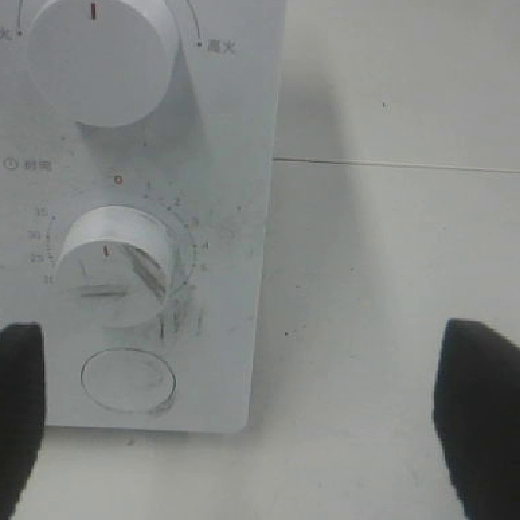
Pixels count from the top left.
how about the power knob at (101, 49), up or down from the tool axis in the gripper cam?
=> up
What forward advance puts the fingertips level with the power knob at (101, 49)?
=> around 69 millimetres
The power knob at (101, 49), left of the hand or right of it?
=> left
